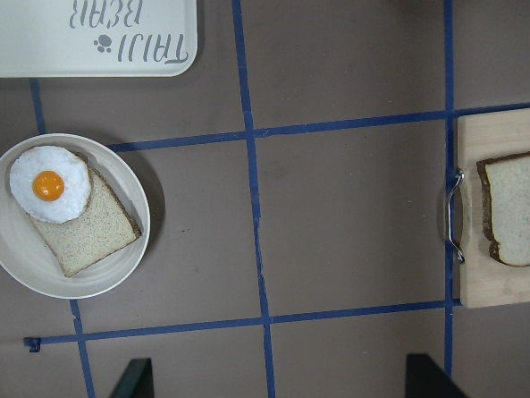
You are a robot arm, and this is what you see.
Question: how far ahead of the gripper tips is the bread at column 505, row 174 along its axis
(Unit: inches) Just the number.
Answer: 12.8

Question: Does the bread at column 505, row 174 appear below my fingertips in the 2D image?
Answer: no

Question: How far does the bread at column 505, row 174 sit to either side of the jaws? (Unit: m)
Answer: 0.285 to the right

